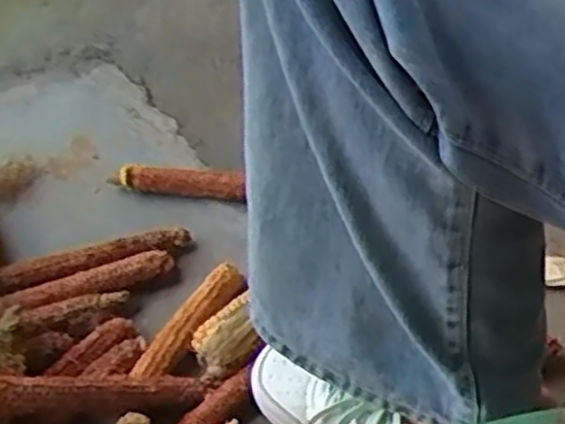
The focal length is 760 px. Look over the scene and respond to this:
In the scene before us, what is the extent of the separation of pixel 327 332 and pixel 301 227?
0.237 ft

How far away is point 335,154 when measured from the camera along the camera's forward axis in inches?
14.48

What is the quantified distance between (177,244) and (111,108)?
0.250m

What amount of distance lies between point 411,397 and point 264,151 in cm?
17.6

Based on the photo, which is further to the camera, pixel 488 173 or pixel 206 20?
pixel 206 20

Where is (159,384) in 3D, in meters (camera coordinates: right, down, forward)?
(-0.097, 0.142, 0.666)

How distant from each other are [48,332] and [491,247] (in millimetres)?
491

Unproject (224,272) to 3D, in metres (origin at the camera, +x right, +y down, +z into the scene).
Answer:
(-0.050, 0.056, 0.730)

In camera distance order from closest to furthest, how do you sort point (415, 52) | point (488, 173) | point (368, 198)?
point (415, 52) → point (488, 173) → point (368, 198)

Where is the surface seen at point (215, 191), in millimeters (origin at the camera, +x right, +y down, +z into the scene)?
(-64, -21, 815)

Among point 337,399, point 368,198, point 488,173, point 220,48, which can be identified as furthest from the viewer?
point 220,48

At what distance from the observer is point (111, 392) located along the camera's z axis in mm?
654

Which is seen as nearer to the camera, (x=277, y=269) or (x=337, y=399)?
(x=277, y=269)

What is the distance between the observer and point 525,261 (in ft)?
1.328

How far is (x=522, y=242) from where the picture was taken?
1.296 feet

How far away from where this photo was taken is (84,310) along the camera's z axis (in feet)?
2.470

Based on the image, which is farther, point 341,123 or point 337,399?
point 337,399

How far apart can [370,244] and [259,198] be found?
8.5 cm

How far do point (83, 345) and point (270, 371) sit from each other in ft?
0.707

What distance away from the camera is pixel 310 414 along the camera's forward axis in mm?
557

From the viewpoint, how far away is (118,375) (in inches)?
27.03

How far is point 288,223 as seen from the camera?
45.4 cm

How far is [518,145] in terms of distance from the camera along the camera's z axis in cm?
31.1
